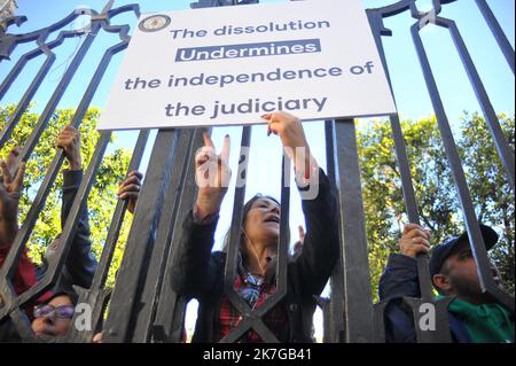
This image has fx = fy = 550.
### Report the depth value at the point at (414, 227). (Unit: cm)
167

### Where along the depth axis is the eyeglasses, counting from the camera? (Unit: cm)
191

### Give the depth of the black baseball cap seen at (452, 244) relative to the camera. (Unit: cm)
214

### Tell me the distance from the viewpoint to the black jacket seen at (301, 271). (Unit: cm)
184

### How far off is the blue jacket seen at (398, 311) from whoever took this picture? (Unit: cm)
163

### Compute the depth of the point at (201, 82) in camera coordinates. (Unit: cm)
192

